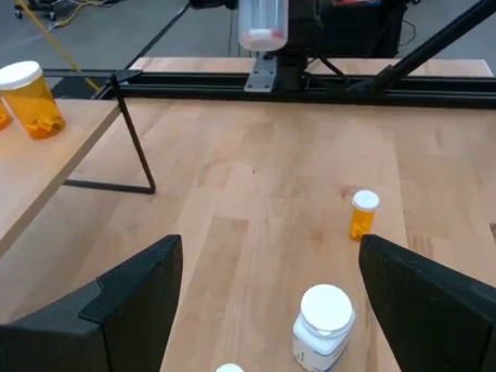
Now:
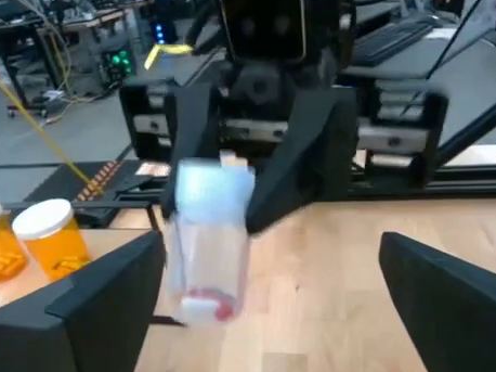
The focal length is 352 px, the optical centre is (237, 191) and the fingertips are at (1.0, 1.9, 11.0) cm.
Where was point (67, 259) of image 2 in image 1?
[42, 118]
